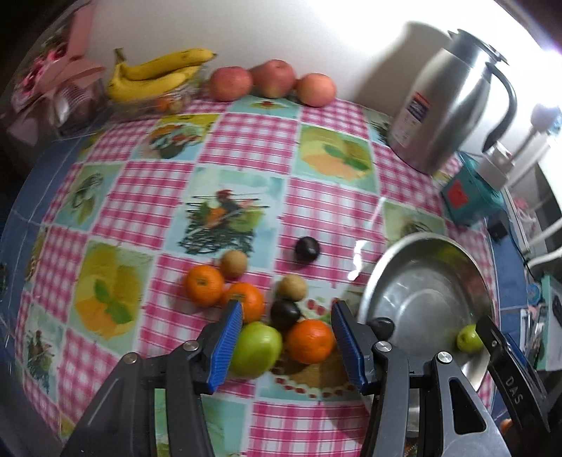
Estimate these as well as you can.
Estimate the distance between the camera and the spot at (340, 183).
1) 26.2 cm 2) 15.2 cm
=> 1
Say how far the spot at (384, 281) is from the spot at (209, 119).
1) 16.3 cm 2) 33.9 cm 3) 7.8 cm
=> 2
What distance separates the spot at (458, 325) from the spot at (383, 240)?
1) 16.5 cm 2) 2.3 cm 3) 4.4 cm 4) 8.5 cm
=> 1
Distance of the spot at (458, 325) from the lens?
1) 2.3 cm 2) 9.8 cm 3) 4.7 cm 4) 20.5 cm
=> 4
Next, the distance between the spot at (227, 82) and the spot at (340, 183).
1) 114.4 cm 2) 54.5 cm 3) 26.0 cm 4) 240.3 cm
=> 3
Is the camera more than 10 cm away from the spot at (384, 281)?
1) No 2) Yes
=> 2
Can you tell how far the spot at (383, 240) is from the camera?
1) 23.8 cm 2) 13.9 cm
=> 1
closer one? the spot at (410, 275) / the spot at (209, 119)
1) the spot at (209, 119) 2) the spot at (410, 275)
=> 2
